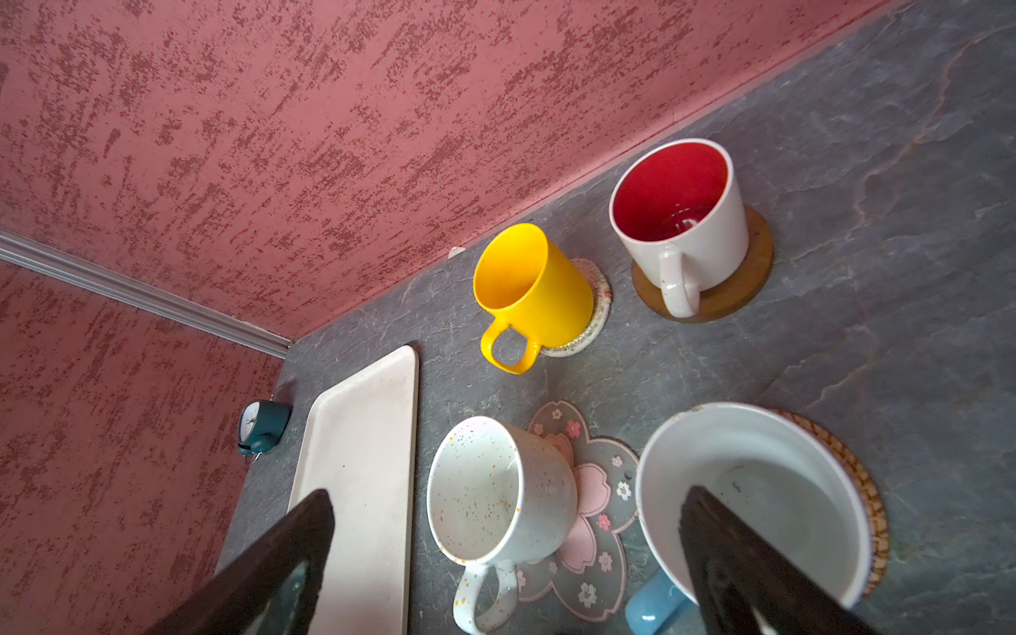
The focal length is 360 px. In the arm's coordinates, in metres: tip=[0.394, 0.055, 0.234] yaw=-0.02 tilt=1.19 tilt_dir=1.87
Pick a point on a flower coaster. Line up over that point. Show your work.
Flower coaster: at (590, 483)
Where the gripper would land: (643, 537)
Offset right in the image ≈ -0.072 m
Offset up in the image ≈ 0.046 m
Image right, in the arm's axes = (cos(yaw), sin(yaw)) = (cos(-0.02), sin(-0.02)) = (1.000, -0.020)
Image up, in the arm's axes = (-sin(yaw), cos(yaw)) = (0.020, 1.000)
Move = offset right × image right + offset up × image up = -0.072 × (1.000, -0.020) + 0.046 × (0.020, 1.000) = (-0.071, 0.047) m
Target = tip + move = (0.394, 0.055) + (-0.071, 0.047) = (0.323, 0.102) m
Distance to move = √((-0.071)² + 0.047²) = 0.085 m
Lined up to begin with (within 0.02 m)? 0.085 ≥ 0.02, so no
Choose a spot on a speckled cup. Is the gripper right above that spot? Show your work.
Speckled cup: at (495, 495)
Where the gripper would land: (643, 537)
Offset right in the image ≈ -0.158 m
Offset up in the image ≈ 0.044 m
Image right, in the arm's axes = (cos(yaw), sin(yaw)) = (cos(-0.02), sin(-0.02)) = (1.000, -0.020)
Image up, in the arm's axes = (-sin(yaw), cos(yaw)) = (0.020, 1.000)
Move = offset right × image right + offset up × image up = -0.158 × (1.000, -0.020) + 0.044 × (0.020, 1.000) = (-0.157, 0.047) m
Target = tip + move = (0.394, 0.055) + (-0.157, 0.047) = (0.237, 0.102) m
Distance to move = √((-0.157)² + 0.047²) = 0.164 m
Lined up (within 0.02 m)? 0.164 ≥ 0.02, so no
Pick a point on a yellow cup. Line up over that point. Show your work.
Yellow cup: at (533, 291)
Where the gripper would land: (643, 537)
Offset right in the image ≈ -0.051 m
Offset up in the image ≈ 0.160 m
Image right, in the arm's axes = (cos(yaw), sin(yaw)) = (cos(-0.02), sin(-0.02)) = (1.000, -0.020)
Image up, in the arm's axes = (-sin(yaw), cos(yaw)) = (0.020, 1.000)
Move = offset right × image right + offset up × image up = -0.051 × (1.000, -0.020) + 0.160 × (0.020, 1.000) = (-0.048, 0.161) m
Target = tip + move = (0.394, 0.055) + (-0.048, 0.161) = (0.346, 0.216) m
Distance to move = √((-0.048)² + 0.161²) = 0.168 m
Lined up to begin with (within 0.02 m)? 0.168 ≥ 0.02, so no
